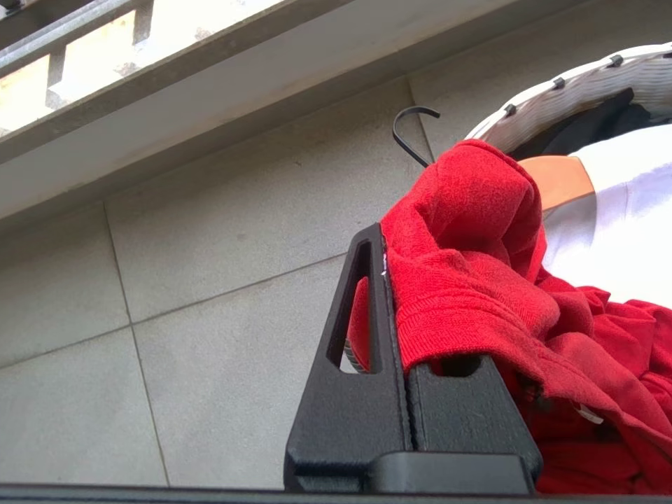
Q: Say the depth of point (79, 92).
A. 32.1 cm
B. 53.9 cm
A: B.
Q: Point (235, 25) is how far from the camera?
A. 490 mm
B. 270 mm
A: A.
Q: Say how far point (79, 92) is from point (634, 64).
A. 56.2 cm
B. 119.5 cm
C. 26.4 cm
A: A.
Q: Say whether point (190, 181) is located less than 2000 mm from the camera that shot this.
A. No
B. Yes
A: B.
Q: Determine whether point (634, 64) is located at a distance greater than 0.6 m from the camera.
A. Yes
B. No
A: B.
